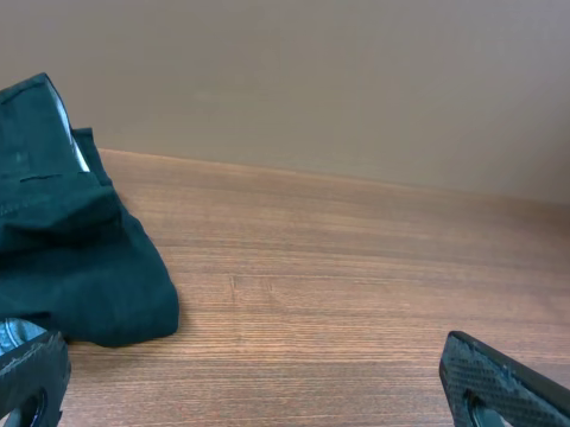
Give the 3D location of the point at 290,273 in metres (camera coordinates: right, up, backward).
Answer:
(0.005, -0.063, -0.406)

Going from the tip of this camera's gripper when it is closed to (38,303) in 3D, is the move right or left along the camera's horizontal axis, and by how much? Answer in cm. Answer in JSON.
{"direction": "left", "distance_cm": 14.4}

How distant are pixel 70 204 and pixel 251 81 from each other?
1.175 feet

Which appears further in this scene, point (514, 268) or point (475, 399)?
point (514, 268)

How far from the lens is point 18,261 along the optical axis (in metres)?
0.241

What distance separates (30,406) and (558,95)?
2.664 ft

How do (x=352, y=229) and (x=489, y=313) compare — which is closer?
(x=489, y=313)

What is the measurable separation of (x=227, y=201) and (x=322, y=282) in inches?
6.97

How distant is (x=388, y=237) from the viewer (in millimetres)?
520

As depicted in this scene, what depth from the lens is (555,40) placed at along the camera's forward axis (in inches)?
24.07

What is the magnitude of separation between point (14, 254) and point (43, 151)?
0.126m

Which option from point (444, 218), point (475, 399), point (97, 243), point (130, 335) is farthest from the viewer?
point (444, 218)

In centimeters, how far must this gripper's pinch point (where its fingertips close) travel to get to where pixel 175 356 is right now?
21.7

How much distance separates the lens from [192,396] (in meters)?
0.260

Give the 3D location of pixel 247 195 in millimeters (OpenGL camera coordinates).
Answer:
(-53, 26, -536)

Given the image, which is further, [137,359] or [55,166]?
[55,166]

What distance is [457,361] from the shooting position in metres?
0.091

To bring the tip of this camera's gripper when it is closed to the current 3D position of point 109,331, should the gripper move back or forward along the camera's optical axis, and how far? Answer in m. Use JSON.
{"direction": "forward", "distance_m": 0.157}

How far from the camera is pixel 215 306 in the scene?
339mm

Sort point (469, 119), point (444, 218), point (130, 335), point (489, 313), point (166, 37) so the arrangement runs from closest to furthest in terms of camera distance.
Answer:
point (130, 335) → point (489, 313) → point (166, 37) → point (444, 218) → point (469, 119)

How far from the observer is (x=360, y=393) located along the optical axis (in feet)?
0.978

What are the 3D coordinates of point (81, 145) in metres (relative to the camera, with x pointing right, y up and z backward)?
(-0.210, 0.070, -0.383)

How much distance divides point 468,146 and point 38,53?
0.678m

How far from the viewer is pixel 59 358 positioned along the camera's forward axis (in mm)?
88

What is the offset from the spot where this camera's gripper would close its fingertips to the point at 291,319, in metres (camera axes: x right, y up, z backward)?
(0.013, -0.062, -0.253)

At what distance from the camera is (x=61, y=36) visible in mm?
473

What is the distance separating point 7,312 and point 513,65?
719 mm
